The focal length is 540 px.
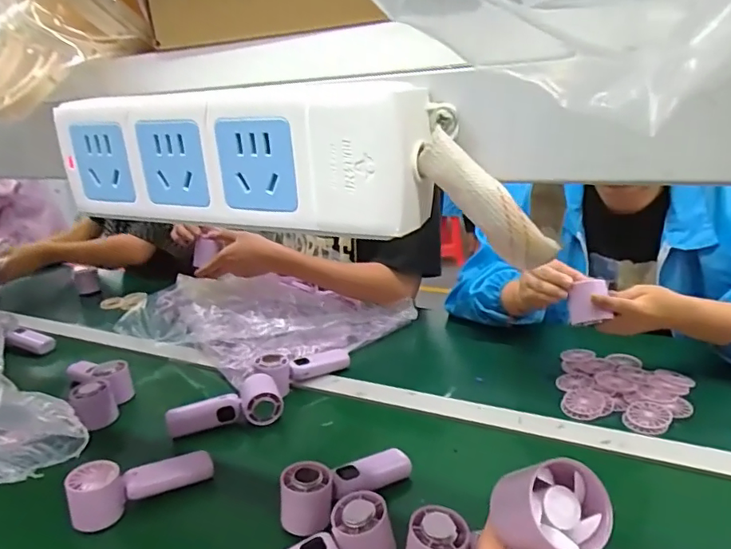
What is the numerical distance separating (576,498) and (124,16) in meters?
0.363

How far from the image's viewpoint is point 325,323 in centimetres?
100.4

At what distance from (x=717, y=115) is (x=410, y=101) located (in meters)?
0.092

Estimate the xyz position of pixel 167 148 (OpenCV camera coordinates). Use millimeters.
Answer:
(-80, -51, 218)

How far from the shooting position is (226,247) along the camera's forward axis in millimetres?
1001

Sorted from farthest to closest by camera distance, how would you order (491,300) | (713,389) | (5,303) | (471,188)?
(5,303) > (491,300) > (713,389) > (471,188)

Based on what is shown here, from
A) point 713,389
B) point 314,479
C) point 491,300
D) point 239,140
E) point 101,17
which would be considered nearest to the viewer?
point 239,140

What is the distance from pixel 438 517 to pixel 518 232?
391mm

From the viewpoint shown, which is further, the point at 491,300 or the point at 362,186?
the point at 491,300

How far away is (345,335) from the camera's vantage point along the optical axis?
3.167 ft

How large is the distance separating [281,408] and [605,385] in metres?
0.461

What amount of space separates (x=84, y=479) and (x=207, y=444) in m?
0.195

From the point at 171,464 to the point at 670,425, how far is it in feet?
2.036

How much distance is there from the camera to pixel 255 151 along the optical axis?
199mm

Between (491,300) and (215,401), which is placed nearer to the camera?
(215,401)

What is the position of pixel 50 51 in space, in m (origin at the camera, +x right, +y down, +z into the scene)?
(-0.149, -0.105, 0.255)

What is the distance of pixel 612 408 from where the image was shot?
0.715 metres

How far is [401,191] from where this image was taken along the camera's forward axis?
0.585 feet

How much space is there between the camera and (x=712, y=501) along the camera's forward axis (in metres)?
1.003

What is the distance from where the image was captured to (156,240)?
4.431ft

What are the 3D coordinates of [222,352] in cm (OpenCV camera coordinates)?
(-25.2, 13.7, 94.7)

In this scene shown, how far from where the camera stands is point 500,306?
91.0cm

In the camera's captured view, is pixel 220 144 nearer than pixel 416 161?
No
